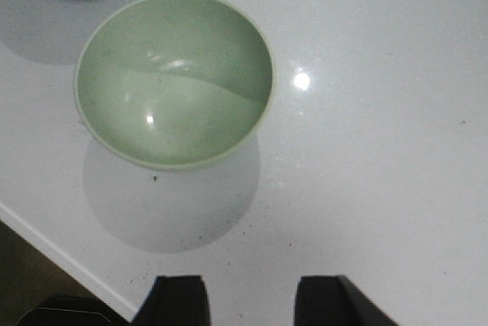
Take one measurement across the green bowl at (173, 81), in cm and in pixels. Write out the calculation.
Real size: about 12.8 cm
Edges: (75, 84), (271, 84)
Apparent size = 271 - 75 = 196 px
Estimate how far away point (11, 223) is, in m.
0.32
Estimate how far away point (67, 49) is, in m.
0.36
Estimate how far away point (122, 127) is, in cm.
31.0
